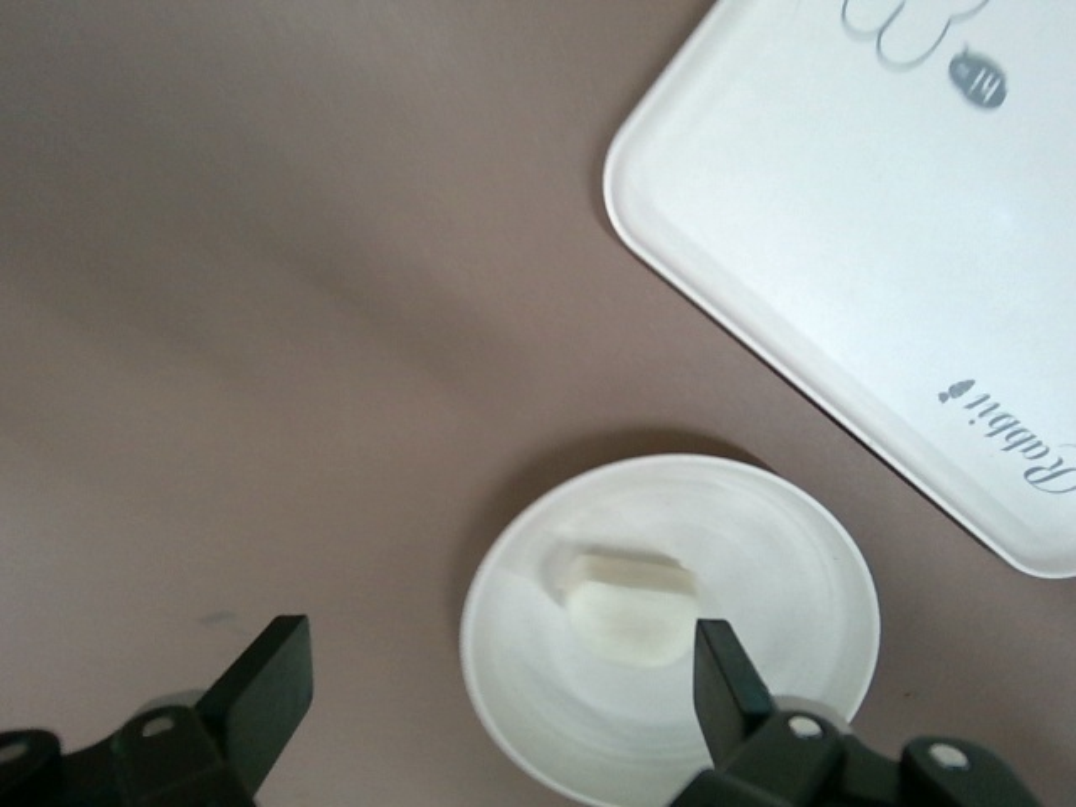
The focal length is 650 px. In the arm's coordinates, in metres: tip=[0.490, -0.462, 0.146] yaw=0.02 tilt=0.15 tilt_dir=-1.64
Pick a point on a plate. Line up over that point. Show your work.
Plate: pixel (602, 730)
Going straight down, the gripper lands at: (524, 468)
Error right in the image ≈ 0.037 m
Error up in the image ≈ -0.143 m
Image right, in the arm's axes = (cos(yaw), sin(yaw)) = (cos(0.02), sin(0.02)) = (1.000, 0.020)
Image up, in the arm's axes = (-sin(yaw), cos(yaw)) = (-0.020, 1.000)
Move = error right × image right + error up × image up = 0.037 × (1.000, 0.020) + (-0.143) × (-0.020, 1.000) = (0.040, -0.142) m
Target = tip + move = (0.490, -0.462) + (0.040, -0.142) = (0.530, -0.604) m
Length of the move = √(0.040² + (-0.142)²) = 0.148 m
Lined up to begin with (within 0.02 m)? 0.148 ≥ 0.02, so no
